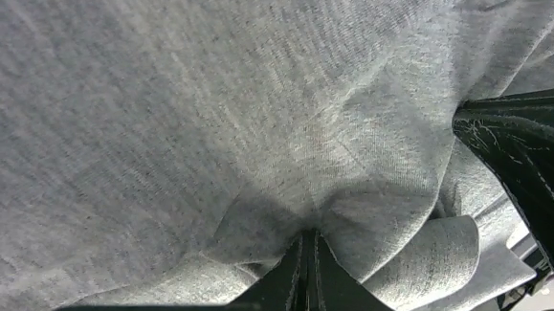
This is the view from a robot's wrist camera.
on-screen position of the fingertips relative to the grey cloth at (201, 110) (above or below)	below
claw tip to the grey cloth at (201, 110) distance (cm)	7.2
